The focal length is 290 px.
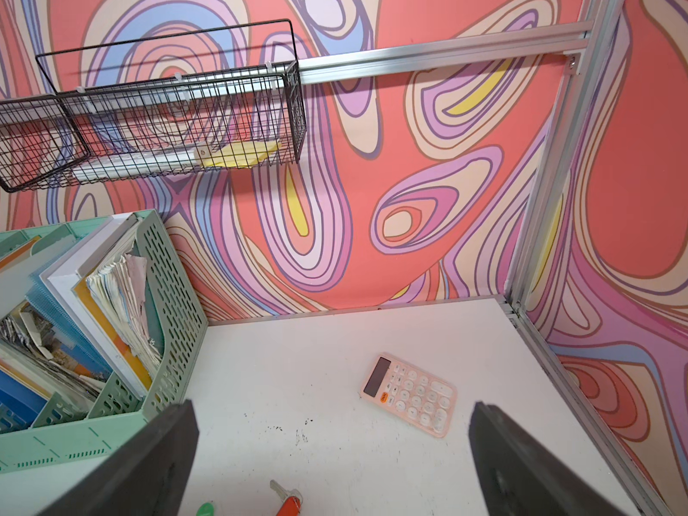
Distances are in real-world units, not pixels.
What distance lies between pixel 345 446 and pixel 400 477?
8.6 centimetres

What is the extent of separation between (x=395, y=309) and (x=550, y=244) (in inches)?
12.72

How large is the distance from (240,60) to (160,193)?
28.1 centimetres

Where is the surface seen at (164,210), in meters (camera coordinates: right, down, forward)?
(-0.360, -0.089, 0.569)

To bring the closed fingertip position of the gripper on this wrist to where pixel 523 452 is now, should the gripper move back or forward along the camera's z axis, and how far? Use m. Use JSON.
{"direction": "back", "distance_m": 0.023}

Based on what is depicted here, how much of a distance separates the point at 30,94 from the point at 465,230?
31.33 inches

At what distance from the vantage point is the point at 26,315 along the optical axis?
39.5cm

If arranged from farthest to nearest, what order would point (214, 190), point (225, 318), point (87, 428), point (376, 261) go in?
1. point (225, 318)
2. point (376, 261)
3. point (214, 190)
4. point (87, 428)

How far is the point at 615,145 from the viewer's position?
41.7 cm

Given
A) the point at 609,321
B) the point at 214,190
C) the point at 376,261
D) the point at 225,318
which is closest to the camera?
the point at 609,321

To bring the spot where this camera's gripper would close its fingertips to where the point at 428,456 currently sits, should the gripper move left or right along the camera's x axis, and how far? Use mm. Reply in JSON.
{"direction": "right", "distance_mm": 123}

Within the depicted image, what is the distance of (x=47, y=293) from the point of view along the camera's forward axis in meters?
0.410

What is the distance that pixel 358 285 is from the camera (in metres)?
0.661

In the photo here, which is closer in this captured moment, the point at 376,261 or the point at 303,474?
the point at 303,474

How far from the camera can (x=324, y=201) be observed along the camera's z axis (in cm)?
56.3

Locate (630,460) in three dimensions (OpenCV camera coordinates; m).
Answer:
(0.420, 0.277, 0.435)

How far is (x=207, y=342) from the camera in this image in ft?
2.069

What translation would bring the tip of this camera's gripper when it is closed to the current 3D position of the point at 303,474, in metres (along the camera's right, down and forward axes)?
(-0.057, 0.239, 0.319)

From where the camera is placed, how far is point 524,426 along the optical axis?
1.439ft

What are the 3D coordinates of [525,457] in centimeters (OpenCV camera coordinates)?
(4.4, 4.5, 7.1)

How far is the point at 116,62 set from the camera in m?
0.438

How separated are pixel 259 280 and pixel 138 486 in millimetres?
601

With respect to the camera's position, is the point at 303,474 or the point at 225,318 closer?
the point at 303,474

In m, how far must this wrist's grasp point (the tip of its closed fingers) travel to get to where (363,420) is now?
0.421

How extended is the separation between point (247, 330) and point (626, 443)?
0.686 meters

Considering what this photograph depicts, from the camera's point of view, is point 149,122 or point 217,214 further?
point 217,214

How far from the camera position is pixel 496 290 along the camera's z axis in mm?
670
